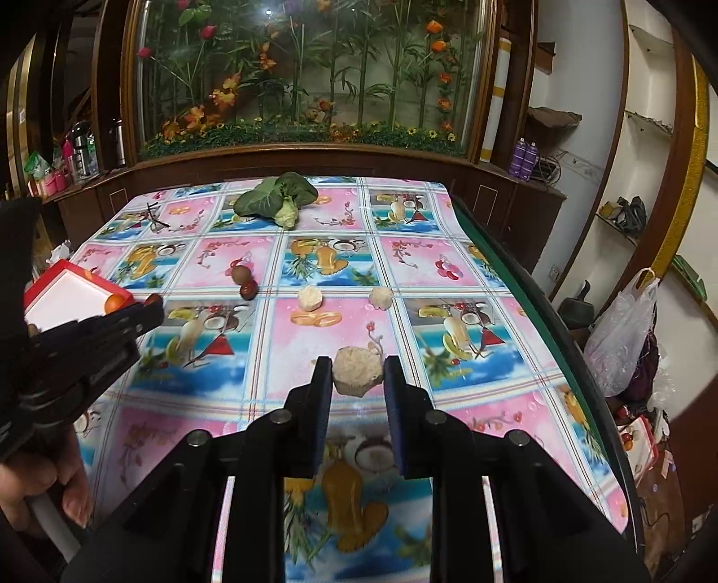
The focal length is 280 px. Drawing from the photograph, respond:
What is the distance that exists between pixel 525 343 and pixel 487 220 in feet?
3.874

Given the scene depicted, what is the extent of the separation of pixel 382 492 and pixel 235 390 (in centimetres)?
14.0

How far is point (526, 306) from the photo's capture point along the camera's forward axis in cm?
32.4

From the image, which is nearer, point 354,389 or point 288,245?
point 354,389

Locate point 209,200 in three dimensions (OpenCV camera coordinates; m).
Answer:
(-0.284, -0.185, 0.462)

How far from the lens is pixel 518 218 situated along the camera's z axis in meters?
1.199

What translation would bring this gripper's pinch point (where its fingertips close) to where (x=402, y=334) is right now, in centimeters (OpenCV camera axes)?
(4.5, 0.2, 14.2)

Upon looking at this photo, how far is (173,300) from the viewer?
0.272m

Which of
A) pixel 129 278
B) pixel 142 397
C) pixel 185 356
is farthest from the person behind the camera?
pixel 129 278

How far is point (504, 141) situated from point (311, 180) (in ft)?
4.031

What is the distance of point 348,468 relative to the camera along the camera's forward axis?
16.7 centimetres

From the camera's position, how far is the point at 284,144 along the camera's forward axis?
104.9 centimetres

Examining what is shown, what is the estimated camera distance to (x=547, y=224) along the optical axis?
1235mm

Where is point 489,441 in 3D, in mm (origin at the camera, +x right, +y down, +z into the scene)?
(39, 42, 65)

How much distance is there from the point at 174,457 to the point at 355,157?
1.238 meters

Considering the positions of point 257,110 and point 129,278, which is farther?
point 257,110

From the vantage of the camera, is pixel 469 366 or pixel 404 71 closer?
pixel 469 366

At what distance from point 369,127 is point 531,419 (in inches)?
49.71

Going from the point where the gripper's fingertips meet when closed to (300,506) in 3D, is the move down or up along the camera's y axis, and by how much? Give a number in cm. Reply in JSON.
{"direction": "down", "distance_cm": 10.3}

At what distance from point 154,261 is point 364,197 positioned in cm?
37.7

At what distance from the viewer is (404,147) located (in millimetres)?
1132

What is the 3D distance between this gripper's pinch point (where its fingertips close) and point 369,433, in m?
0.091

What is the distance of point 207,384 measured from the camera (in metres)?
0.204

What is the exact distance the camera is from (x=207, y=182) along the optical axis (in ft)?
3.563

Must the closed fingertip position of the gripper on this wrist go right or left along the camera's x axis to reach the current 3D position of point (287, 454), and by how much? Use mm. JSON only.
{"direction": "left", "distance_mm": 19}

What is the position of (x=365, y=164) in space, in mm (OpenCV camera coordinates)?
(45, -581, 1129)

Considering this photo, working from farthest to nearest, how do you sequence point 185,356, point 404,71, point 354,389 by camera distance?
point 404,71 → point 185,356 → point 354,389
